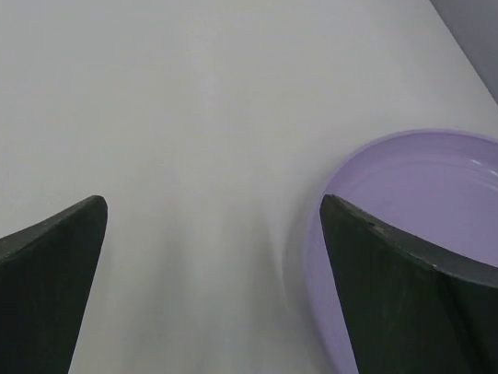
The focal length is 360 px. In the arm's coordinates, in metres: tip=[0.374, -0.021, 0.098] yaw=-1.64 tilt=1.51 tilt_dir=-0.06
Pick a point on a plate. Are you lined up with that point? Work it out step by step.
Plate: at (444, 199)
Going straight down, the gripper lands at: (216, 270)
Offset right in the image ≈ 0.152 m
Offset up in the image ≈ 0.047 m
Image right, in the arm's axes = (cos(yaw), sin(yaw)) = (cos(-1.64), sin(-1.64)) = (-0.069, -0.998)
Image up, in the arm's axes = (-sin(yaw), cos(yaw)) = (0.998, -0.069)
Move = offset right · image right + offset up · image up = 0.152 · (-0.069, -0.998) + 0.047 · (0.998, -0.069) = (0.036, -0.155) m
New position = tip + move = (0.374, -0.021) + (0.036, -0.155) = (0.410, -0.176) m
Length of the move = √(0.036² + (-0.155)²) = 0.159 m
Lined up (within 0.02 m)? 0.159 ≥ 0.02, so no
